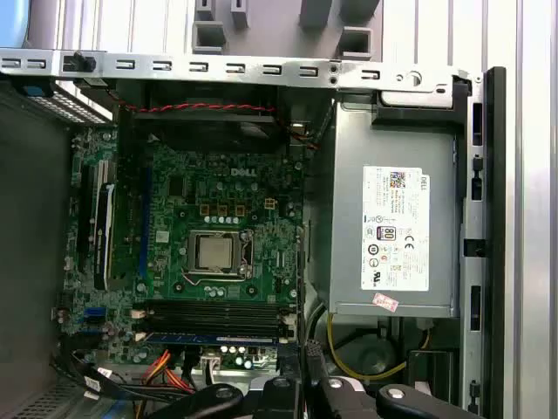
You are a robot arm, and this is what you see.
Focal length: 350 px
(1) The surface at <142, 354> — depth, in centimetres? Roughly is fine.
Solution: 34 cm
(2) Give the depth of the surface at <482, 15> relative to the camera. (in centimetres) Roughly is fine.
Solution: 39 cm
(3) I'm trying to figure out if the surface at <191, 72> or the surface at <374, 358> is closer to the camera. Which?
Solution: the surface at <191, 72>
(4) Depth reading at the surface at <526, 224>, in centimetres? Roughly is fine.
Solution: 38 cm
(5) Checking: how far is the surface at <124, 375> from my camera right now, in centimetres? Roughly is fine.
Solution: 34 cm
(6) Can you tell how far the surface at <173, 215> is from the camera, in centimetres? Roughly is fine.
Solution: 36 cm
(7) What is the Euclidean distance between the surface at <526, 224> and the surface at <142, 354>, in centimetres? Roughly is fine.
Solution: 43 cm
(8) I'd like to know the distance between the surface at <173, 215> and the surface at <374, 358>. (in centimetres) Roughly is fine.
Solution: 26 cm
